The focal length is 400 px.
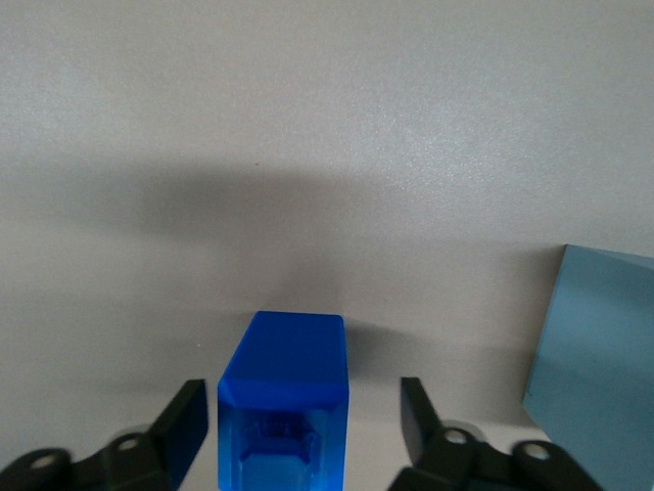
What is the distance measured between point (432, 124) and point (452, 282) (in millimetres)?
78

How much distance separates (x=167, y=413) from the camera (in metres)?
0.118

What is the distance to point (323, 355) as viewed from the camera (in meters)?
0.157

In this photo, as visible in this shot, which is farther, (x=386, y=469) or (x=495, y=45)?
(x=386, y=469)

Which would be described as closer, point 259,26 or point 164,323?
point 259,26

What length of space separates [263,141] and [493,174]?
0.111m

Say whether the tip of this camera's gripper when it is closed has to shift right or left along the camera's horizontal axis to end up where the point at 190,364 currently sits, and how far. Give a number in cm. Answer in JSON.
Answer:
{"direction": "left", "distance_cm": 6.5}

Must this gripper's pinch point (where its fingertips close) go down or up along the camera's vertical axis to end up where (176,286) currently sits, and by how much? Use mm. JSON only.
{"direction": "up", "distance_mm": 33}

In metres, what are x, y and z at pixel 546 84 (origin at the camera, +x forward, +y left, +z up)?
(0.180, -0.099, 0.075)

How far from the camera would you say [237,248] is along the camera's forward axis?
0.640ft

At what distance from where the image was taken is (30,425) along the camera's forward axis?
21.4 cm

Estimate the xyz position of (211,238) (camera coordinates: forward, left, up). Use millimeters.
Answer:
(194, 59, 4)

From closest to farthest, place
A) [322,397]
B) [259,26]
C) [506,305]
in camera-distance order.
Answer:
[322,397] < [259,26] < [506,305]

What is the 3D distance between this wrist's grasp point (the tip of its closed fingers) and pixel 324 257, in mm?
63

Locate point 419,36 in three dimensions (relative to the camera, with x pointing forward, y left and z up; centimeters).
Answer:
(17.6, -4.0, 9.5)

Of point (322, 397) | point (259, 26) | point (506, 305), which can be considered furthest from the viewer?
point (506, 305)

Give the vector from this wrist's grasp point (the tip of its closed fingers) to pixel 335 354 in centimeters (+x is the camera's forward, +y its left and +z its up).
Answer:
(0.3, -1.1, 1.0)

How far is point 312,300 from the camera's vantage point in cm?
20.0

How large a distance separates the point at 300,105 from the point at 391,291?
3.93 inches

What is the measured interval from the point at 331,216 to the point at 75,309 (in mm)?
141

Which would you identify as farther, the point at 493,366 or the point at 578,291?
the point at 493,366

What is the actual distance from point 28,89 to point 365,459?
0.826 ft

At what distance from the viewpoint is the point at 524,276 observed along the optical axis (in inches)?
7.78

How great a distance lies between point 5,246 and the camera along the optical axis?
195mm

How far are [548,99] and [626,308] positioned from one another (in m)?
0.098

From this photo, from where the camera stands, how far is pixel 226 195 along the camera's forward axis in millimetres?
190

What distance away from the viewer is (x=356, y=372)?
0.682 feet
